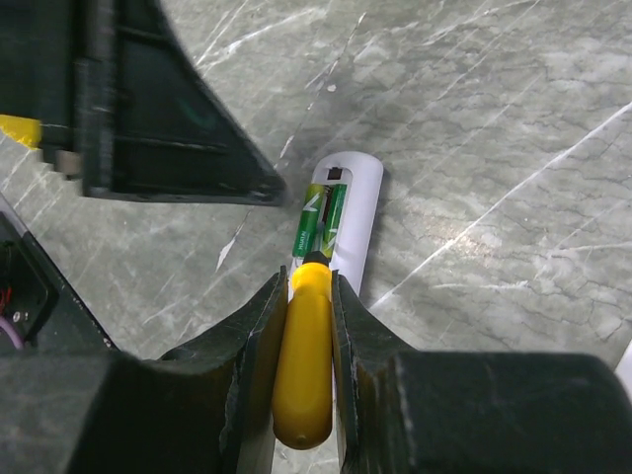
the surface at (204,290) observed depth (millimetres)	281
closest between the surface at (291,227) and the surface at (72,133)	surface at (72,133)
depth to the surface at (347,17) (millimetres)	282
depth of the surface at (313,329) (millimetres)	119
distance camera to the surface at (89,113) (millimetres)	139
